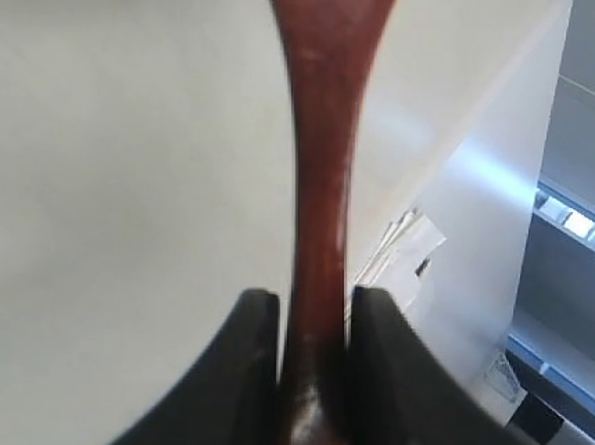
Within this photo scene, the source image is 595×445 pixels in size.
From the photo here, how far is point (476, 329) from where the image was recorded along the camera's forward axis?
1.382m

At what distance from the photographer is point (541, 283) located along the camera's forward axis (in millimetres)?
3405

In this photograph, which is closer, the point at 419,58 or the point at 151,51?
the point at 151,51

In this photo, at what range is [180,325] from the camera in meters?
0.360

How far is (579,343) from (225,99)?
12.692ft

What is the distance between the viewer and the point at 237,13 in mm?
249

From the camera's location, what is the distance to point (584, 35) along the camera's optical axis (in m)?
1.253

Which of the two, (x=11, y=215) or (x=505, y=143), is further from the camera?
(x=505, y=143)

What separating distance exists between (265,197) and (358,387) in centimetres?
25.1

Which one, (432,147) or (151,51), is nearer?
(151,51)

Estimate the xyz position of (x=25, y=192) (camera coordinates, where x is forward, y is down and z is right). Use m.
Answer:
(0.221, -0.010, -0.086)

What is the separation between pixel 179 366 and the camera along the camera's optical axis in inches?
15.22

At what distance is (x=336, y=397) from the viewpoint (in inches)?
4.20

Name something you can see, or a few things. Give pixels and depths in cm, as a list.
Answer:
- spoon (322,129): 9.2 cm

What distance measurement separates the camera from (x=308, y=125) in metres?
0.092

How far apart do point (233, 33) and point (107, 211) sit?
8.1 centimetres

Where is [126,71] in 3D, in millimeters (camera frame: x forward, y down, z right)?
(223, -50, -56)

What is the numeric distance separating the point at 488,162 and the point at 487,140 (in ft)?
0.191
